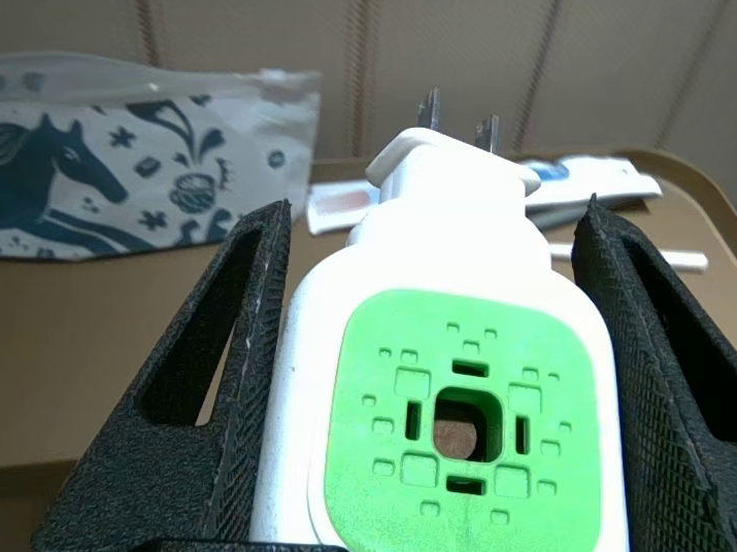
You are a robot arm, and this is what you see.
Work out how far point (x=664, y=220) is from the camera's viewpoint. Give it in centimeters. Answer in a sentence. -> Looking through the camera, point (x=664, y=220) is about 43.3 centimeters away.
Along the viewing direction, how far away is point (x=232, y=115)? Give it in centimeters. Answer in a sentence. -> The depth of point (x=232, y=115) is 36.0 centimeters.
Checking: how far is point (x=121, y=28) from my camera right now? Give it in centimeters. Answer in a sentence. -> The estimated depth of point (x=121, y=28) from the camera is 36.7 centimeters.
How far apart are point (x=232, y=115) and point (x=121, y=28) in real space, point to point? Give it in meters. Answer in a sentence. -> The vector from point (x=232, y=115) to point (x=121, y=28) has a length of 0.083 meters.
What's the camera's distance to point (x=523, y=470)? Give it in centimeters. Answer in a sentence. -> The distance from the camera to point (x=523, y=470) is 7.9 centimeters.
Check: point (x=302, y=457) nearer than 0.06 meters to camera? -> no
